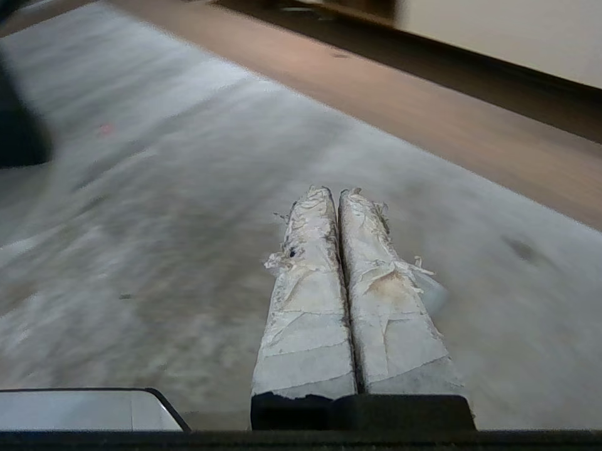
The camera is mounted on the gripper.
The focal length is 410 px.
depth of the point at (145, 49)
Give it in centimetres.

158.7

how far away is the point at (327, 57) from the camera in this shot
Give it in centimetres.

143.2

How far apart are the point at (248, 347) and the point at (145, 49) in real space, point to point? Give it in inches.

53.4

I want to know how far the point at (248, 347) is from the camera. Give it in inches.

29.3

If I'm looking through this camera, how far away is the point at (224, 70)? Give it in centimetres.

142.4

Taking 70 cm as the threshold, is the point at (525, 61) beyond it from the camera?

yep

